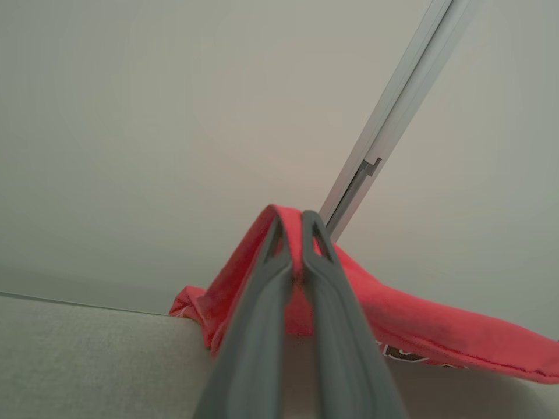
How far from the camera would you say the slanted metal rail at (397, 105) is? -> 0.428 m.
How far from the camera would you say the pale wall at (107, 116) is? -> 0.381 m.
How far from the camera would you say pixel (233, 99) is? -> 0.391 m.
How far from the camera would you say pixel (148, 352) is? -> 0.218 m.
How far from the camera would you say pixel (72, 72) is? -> 0.352 m.
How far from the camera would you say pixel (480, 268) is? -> 0.621 m.
